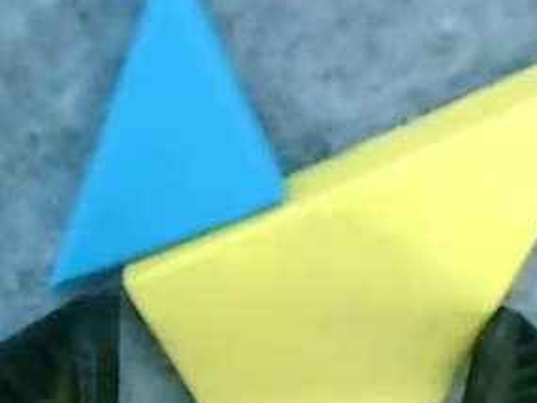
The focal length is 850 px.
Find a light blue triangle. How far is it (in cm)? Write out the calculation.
Location: (170, 142)
Endpoints: (107, 114), (282, 176)
Apparent size = sqrt((282 - 107)**2 + (176 - 114)**2) = 186 px
Actual size ~ 2.3 cm
Distance = focal length * actual size / apparent size = 850 * 2.3 / 186 = 10.5 cm
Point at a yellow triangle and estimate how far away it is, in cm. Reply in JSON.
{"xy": [360, 309], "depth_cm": 11.1}
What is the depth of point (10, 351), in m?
0.103
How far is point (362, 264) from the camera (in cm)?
10.8
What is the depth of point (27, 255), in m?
0.121
